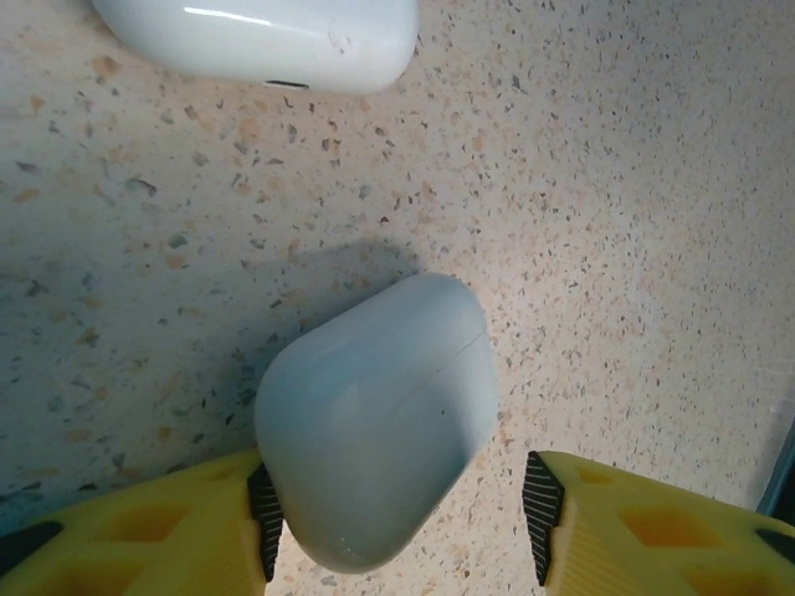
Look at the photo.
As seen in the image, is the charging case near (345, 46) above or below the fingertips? above
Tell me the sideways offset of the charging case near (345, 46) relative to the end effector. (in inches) 0.4 left
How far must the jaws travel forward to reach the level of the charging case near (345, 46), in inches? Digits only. 1.1
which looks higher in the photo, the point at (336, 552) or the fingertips the fingertips
